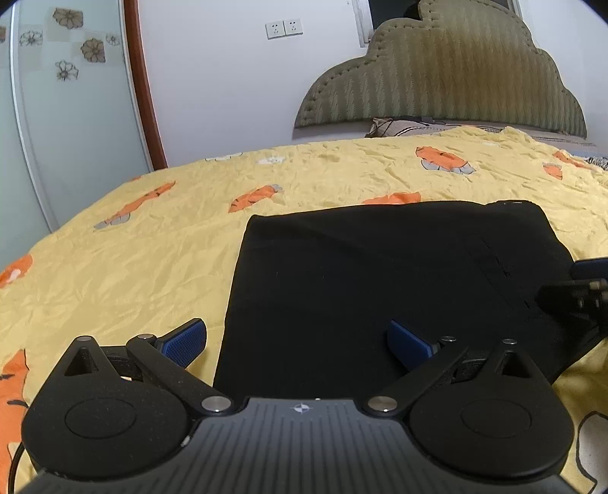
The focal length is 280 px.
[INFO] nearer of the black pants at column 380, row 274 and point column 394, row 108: black pants at column 380, row 274
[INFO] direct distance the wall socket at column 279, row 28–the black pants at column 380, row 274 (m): 1.395
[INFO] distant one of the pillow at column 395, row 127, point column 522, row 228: pillow at column 395, row 127
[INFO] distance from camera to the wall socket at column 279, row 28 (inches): 40.6
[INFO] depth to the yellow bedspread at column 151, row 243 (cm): 30.0
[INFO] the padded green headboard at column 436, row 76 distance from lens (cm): 107.9
